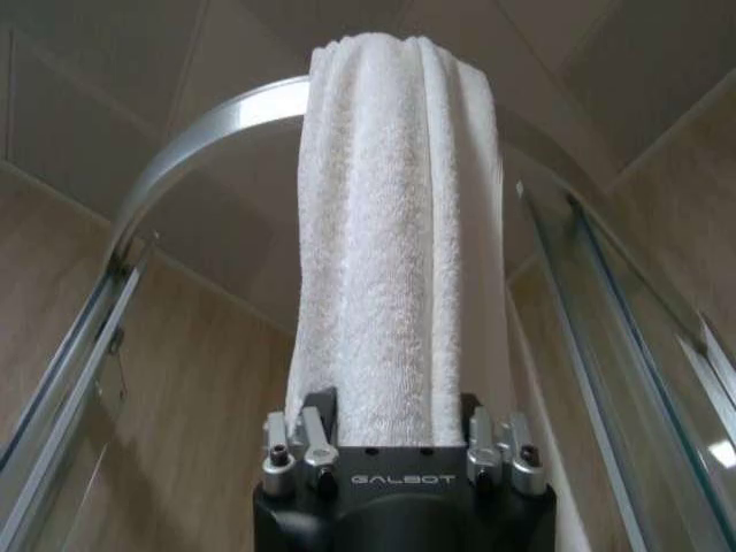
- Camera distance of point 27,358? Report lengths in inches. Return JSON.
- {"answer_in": 30.0}
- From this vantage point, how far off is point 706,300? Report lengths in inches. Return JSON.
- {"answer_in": 26.4}
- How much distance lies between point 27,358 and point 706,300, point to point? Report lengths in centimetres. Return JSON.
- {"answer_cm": 131.9}
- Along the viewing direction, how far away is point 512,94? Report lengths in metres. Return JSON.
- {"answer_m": 0.785}
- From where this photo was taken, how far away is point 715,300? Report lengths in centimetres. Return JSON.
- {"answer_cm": 65.9}
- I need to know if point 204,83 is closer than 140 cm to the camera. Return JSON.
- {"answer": true}
